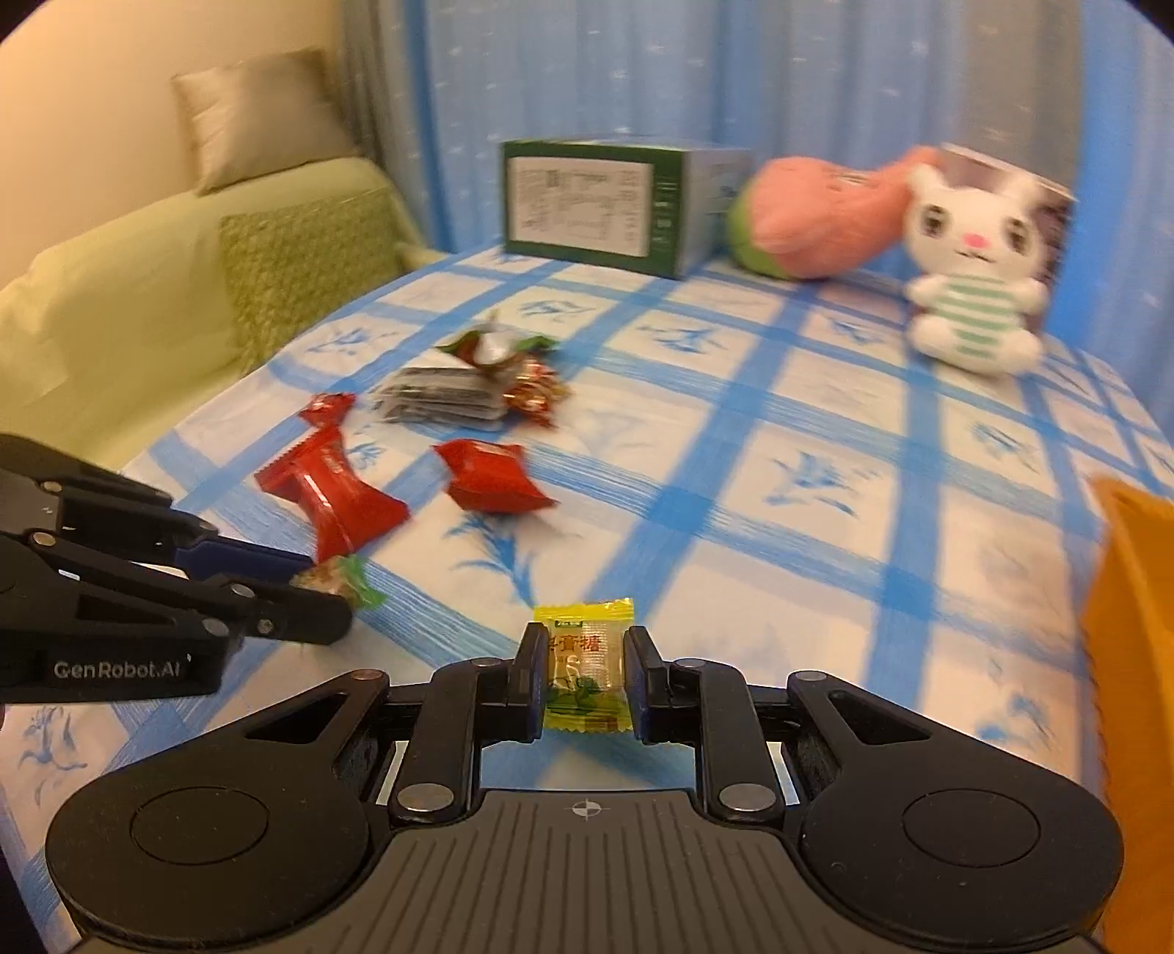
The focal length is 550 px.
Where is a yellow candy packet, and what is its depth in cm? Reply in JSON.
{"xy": [585, 697], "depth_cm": 12.9}
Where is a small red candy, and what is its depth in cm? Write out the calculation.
Pixel: (491, 481)
Edge pixels: (491, 512), (499, 445)
Span in the image = sqrt((499 - 491)^2 + (512 - 445)^2) = 67 px
Actual span: about 3.0 cm
Distance from the camera = focal length * actual span / span in the image = 550 * 3.0 / 67 = 24.6 cm
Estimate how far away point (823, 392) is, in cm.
32.9
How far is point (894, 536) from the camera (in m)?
0.237
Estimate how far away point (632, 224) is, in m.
0.463
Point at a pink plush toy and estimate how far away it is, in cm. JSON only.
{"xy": [805, 216], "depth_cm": 41.9}
